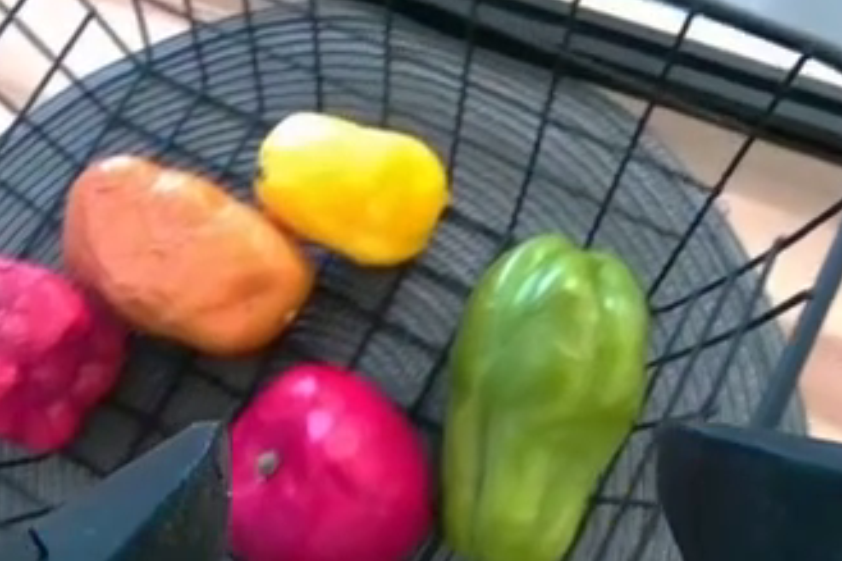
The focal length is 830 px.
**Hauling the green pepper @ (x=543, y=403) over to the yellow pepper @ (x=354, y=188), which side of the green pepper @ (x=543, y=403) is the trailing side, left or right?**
right

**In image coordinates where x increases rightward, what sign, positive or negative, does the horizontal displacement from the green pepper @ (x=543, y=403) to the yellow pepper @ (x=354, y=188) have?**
negative

